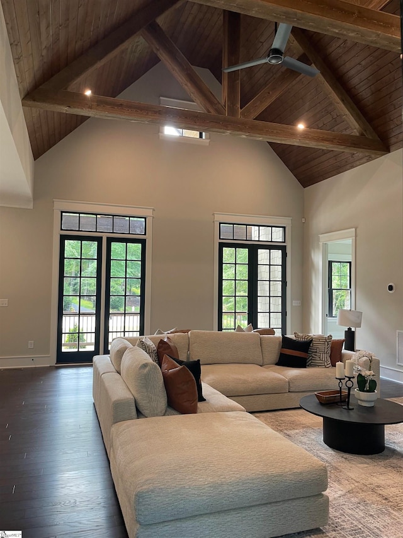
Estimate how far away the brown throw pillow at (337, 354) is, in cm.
483.2
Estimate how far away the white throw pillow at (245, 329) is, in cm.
523.8
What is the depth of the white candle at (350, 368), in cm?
341.4
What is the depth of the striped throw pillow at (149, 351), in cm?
369.1
